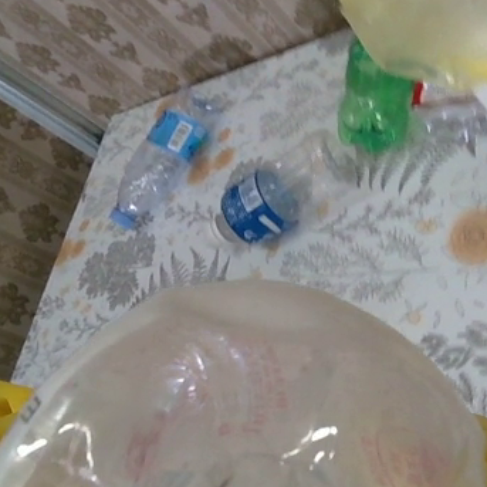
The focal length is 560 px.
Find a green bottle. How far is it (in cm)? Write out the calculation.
Pixel: (374, 114)
Endpoints: (345, 92), (411, 103)
Span in the image = sqrt((411 - 345)**2 + (103 - 92)**2) = 67 px
True span ~ 5.9 cm
Distance = focal length * true span / span in the image = 560 * 5.9 / 67 = 49.3 cm
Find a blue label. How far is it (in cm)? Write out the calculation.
Pixel: (179, 134)
Endpoints: (170, 151), (188, 116)
Span in the image = sqrt((188 - 170)**2 + (151 - 116)**2) = 39 px
True span ~ 4.9 cm
Distance = focal length * true span / span in the image = 560 * 4.9 / 39 = 70.4 cm
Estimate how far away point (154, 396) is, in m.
0.07
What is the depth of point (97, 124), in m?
0.97
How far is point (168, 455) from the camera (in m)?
0.06
